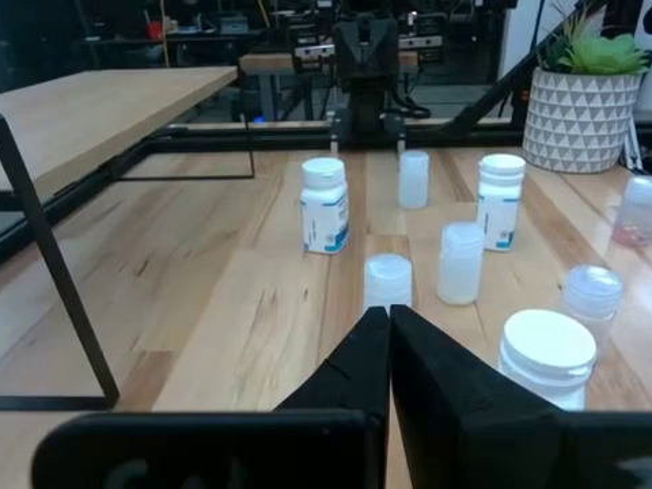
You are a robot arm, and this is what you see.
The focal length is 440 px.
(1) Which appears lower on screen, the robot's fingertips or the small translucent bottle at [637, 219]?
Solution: The robot's fingertips.
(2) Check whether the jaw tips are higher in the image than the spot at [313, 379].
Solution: Yes.
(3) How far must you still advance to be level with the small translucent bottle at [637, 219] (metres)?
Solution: 0.303 m.
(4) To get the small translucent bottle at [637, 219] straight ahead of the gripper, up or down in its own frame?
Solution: Down.
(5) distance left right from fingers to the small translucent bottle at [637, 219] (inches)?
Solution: Right 10.5 in.
